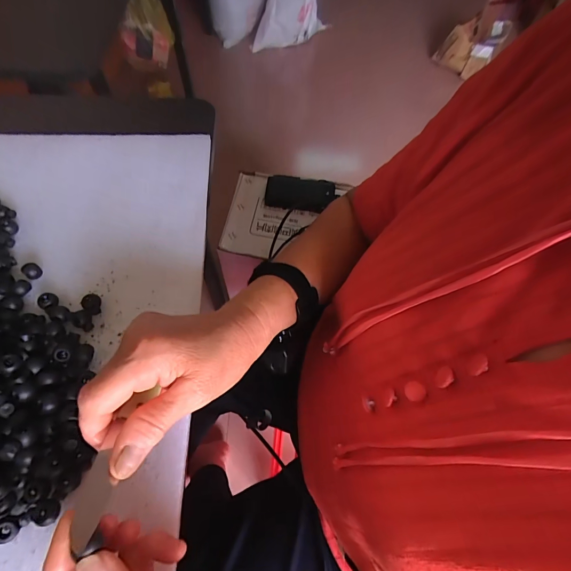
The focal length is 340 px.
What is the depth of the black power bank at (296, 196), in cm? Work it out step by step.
Endpoints: (265, 188), (337, 197)
Actual span ≈ 16.6 cm
Span in pixels = sqrt((337 - 265)^2 + (197 - 188)^2) = 73 px
Distance from the camera = focal length * actual span / span in pixels = 340 * 16.6 / 73 = 77.3 cm
